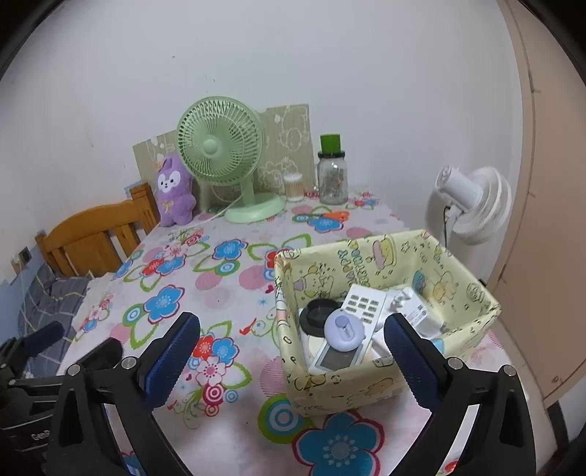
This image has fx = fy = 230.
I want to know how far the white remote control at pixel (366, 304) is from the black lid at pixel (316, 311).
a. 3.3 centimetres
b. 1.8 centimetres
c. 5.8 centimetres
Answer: c.
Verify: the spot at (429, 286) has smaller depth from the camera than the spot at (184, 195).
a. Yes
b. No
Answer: a.
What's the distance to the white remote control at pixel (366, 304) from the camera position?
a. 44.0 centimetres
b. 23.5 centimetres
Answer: b.
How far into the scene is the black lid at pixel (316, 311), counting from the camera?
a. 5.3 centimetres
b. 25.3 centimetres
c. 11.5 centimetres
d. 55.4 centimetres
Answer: b.
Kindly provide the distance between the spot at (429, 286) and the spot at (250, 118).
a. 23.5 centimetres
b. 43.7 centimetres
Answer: b.
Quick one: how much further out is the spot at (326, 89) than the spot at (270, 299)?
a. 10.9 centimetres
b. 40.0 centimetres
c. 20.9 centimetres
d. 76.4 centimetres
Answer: c.
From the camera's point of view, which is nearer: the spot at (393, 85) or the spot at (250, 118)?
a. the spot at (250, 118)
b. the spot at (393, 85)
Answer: a.
